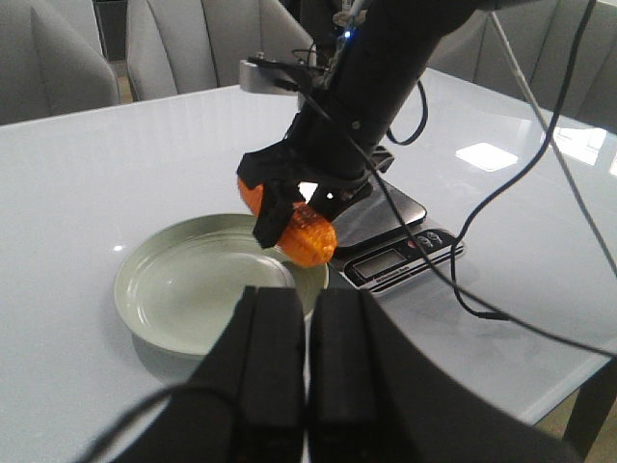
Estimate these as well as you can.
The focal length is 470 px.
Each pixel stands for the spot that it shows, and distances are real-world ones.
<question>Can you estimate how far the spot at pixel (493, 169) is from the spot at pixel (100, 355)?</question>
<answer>57.5 centimetres or so.</answer>
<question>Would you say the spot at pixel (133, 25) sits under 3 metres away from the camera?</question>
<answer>yes</answer>
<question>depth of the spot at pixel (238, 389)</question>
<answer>About 7.7 centimetres.</answer>
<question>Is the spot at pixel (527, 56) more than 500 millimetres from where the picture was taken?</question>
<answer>yes</answer>
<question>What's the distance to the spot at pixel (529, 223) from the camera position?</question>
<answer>Close to 59.1 centimetres.</answer>
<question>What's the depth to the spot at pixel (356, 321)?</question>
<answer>It's roughly 9.8 centimetres from the lens.</answer>
